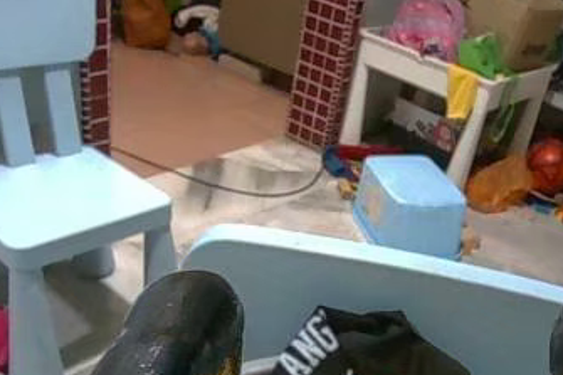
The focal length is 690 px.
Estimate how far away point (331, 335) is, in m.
0.44
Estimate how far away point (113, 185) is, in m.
1.20
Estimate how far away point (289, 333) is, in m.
0.50
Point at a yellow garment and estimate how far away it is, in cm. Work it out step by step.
Position in the image: (463, 81)
Edges: (462, 68), (462, 120)
Apparent span = 120 - 68 = 52 px
True span ≈ 13.7 cm
Distance = focal length · true span / apparent span = 690 · 13.7 / 52 = 181.8 cm
